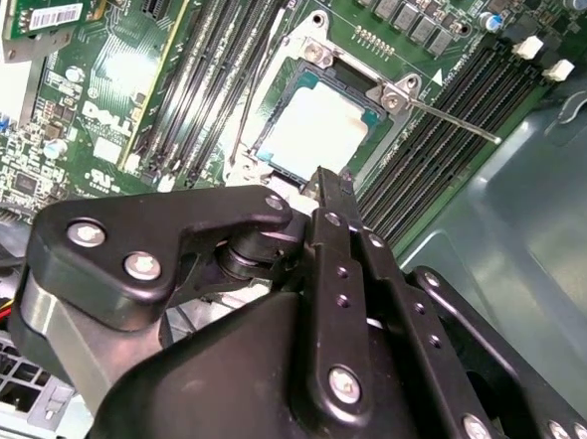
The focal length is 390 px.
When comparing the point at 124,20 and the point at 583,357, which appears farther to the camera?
the point at 124,20

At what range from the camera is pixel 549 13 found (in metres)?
0.18

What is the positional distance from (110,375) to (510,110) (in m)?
0.21

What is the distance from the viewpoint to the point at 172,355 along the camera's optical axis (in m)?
0.06

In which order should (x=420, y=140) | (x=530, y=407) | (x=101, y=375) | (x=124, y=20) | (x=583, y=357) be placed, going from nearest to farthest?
(x=101, y=375), (x=530, y=407), (x=583, y=357), (x=124, y=20), (x=420, y=140)

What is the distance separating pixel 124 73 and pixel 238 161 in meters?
0.07

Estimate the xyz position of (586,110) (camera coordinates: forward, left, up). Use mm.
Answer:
(177, -134, 50)

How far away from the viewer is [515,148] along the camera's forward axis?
21.0 centimetres

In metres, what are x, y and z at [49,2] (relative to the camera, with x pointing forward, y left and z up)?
(0.133, 0.083, 0.074)

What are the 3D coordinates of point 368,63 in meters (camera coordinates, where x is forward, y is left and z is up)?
(0.192, -0.037, 0.077)

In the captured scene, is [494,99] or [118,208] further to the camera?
[494,99]

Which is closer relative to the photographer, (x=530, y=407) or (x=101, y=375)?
(x=101, y=375)

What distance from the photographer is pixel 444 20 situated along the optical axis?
0.594 feet

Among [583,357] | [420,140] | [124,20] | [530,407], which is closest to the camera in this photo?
[530,407]

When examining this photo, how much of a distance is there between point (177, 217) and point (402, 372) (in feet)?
0.19

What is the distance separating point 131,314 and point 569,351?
0.479 ft

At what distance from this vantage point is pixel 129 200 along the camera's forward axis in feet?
0.28

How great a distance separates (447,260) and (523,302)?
56 mm

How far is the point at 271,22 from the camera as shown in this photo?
0.18 metres

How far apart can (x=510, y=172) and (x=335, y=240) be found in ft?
0.47

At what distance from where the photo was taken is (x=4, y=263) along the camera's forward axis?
0.23 meters

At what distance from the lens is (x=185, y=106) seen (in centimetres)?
20.2

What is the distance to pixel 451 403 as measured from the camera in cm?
6.9
